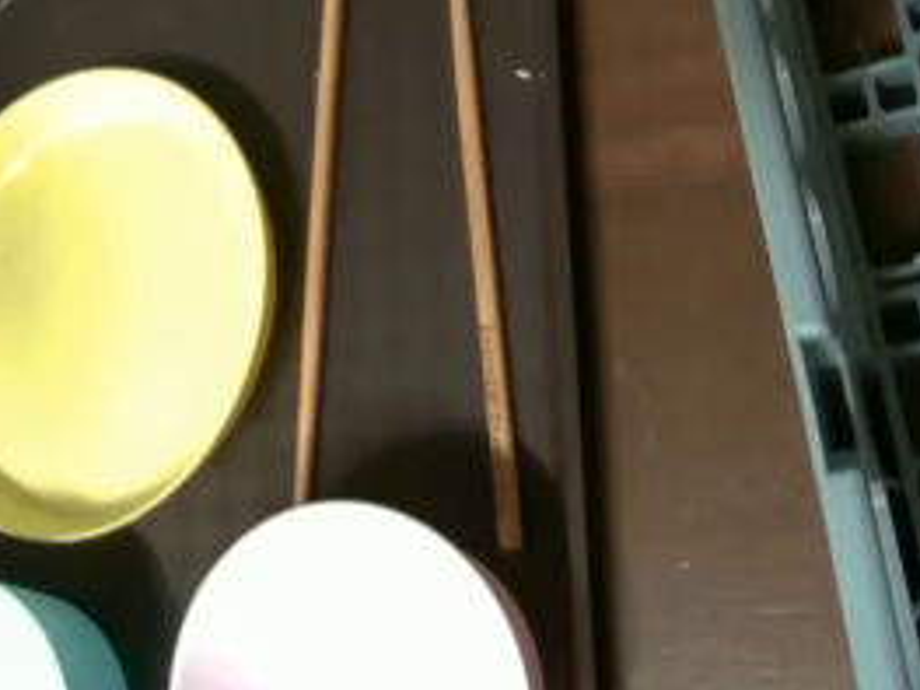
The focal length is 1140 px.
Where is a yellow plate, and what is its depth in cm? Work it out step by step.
Pixel: (92, 264)
Endpoints: (85, 71), (85, 537)
Size in the image = 537 - 71 = 466 px
Real size: about 18.3 cm
Depth = focal length * real size / size in the image = 1140 * 18.3 / 466 = 44.8 cm
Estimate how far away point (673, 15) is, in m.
0.378
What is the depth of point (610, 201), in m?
0.374
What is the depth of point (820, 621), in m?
0.321
